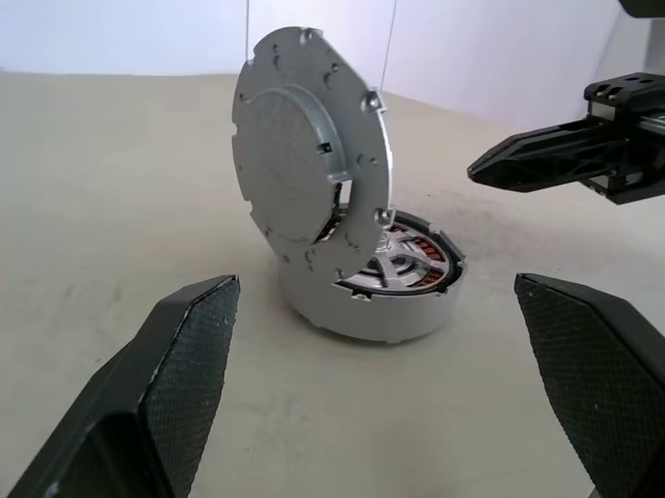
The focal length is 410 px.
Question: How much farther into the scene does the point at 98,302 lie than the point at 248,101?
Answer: 36 mm

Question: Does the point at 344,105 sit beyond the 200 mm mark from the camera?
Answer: no

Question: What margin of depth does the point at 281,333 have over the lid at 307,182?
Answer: 50 mm

